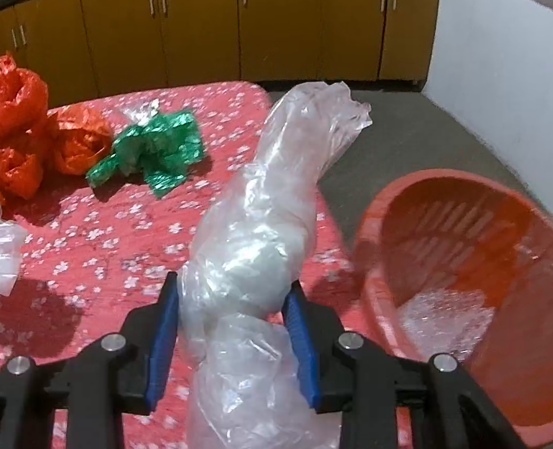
| point <498, 132> distance from lens (inches) | 50.3 |
| which nearer point <103, 196> vs point <260, 142> | point <260, 142> |
| point <42, 252> behind point <199, 246> (depth) (inches) | 3.7 |
| estimated depth of point <211, 3> (inches) | 48.7 |
| distance from camera to point <42, 88> (inches) | 8.6 |
